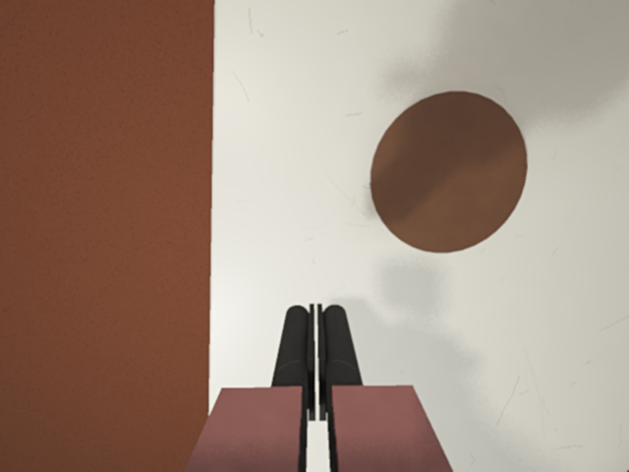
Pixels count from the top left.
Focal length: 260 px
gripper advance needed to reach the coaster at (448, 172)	0.070 metres
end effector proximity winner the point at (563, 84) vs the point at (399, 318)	The point at (399, 318)
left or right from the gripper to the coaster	Right
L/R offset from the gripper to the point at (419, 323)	Right 0.076 metres
